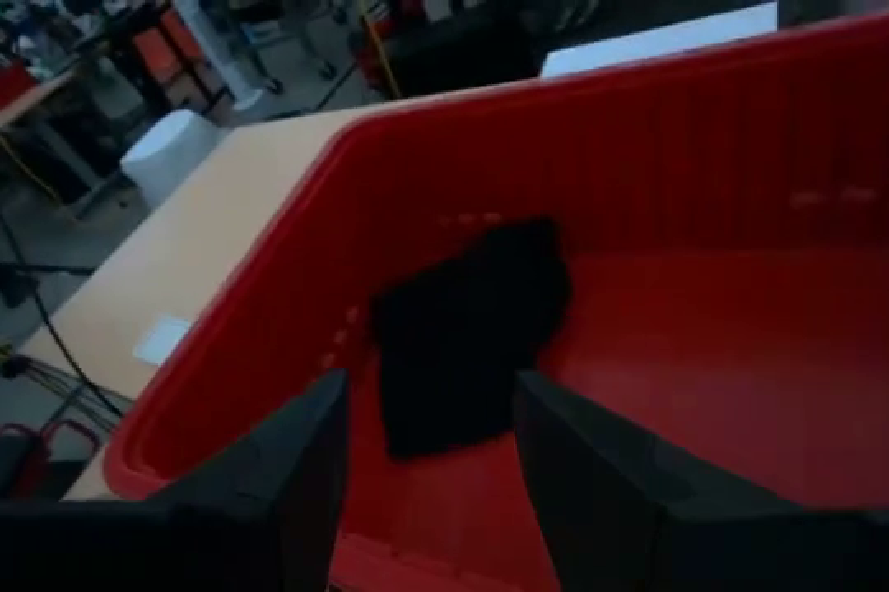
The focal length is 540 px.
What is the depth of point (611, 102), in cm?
43.7
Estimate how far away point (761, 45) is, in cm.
36.8
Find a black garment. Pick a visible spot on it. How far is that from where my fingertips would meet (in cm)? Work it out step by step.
Where the fingertips would meet: at (436, 389), depth ≈ 10.9 cm
Black garment: at (468, 334), depth ≈ 52.1 cm
Ahead = object depth - fingertip depth = 52.1 - 10.9 = 41.2 cm
Right of the fingertips ≈ 7.1 cm
Down from the fingertips ≈ 1.6 cm
Distance = √(ahead² + right² + down²) = √(41.2² + 7.1² + 1.6²) = 41.8 cm
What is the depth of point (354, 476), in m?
0.511
